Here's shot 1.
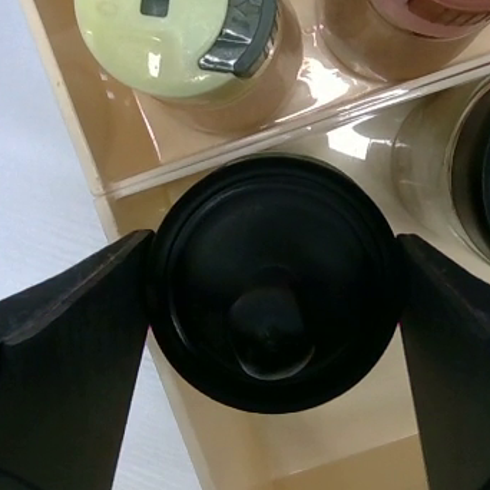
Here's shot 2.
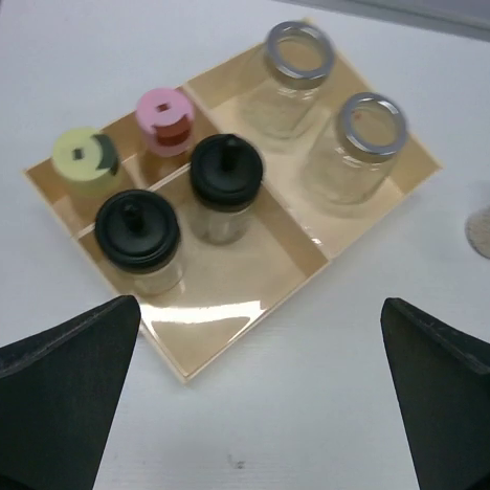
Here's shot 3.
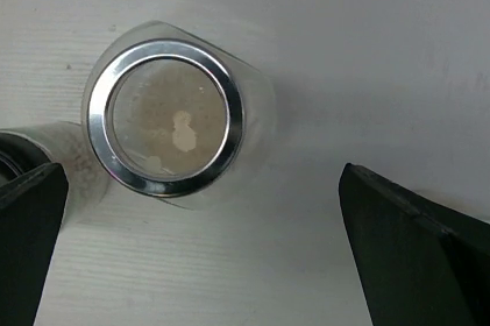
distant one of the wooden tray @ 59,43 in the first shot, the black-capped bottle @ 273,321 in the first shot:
the wooden tray
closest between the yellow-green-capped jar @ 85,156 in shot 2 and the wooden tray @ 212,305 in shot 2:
the yellow-green-capped jar
